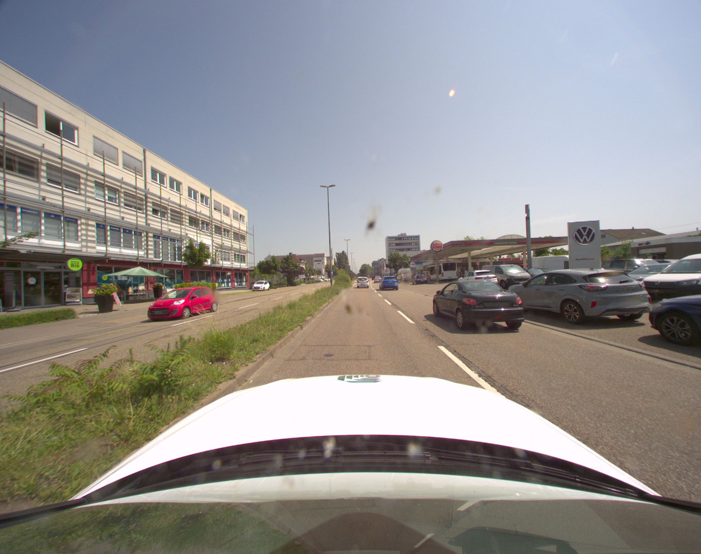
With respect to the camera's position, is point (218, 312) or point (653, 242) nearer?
point (218, 312)

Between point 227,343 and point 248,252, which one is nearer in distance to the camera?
point 227,343

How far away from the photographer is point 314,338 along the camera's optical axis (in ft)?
22.0

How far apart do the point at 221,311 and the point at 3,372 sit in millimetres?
9552

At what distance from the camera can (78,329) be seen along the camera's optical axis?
1052 centimetres

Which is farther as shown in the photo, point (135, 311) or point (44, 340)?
point (135, 311)

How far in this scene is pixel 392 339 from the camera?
650 cm

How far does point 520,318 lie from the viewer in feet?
20.7

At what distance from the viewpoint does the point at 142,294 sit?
24080mm

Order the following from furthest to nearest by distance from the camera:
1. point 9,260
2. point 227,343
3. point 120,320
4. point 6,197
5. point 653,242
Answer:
point 653,242, point 9,260, point 6,197, point 120,320, point 227,343

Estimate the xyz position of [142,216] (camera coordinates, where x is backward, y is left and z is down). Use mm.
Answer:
(-24404, 19769, -5464)

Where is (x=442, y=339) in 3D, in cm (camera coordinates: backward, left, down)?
(-637, -211, 154)

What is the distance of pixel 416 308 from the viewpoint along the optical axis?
12734mm

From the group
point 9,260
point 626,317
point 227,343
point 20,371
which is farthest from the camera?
point 9,260

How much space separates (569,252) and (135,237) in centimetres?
3378

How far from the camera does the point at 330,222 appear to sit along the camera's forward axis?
83.0ft

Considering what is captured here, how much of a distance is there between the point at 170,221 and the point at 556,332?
111ft

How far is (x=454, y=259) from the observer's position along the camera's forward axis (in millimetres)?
66352

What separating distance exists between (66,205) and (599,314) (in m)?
29.2

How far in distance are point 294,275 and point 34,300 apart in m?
38.9

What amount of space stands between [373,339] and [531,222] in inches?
981

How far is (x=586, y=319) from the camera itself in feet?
23.7

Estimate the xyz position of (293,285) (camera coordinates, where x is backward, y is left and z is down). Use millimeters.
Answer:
(-56078, 13307, 2125)
